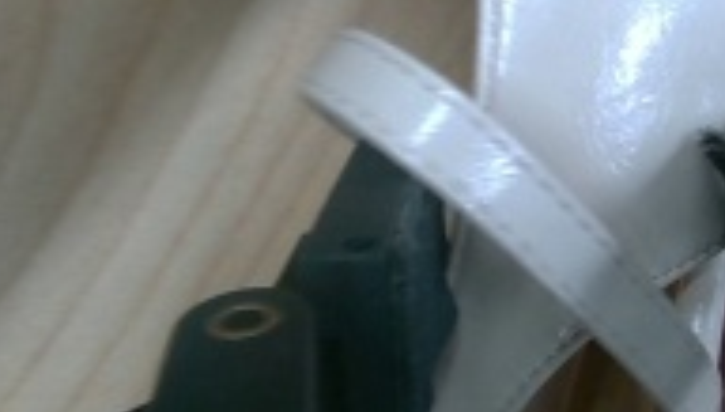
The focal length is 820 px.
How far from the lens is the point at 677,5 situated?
9.2 centimetres

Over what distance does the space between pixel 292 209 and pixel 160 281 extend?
25 mm

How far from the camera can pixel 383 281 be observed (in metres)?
0.079

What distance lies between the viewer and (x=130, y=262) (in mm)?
152

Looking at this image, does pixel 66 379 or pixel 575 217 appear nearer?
pixel 575 217

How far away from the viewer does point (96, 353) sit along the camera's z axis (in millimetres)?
152

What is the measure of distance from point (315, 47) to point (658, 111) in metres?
0.075

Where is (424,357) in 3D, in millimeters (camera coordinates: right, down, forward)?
(7, 16, 87)

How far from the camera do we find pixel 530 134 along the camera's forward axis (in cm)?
9.1

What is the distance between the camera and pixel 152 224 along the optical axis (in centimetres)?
15.2

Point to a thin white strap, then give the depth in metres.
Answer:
(530, 221), 0.083 metres

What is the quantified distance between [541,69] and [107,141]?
88 mm

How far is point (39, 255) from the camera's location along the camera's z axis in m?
0.152

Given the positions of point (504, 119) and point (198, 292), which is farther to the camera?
point (198, 292)

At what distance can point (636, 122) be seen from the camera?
0.092 meters

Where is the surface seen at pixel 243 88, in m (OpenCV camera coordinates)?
(-0.020, -0.021, 0.152)
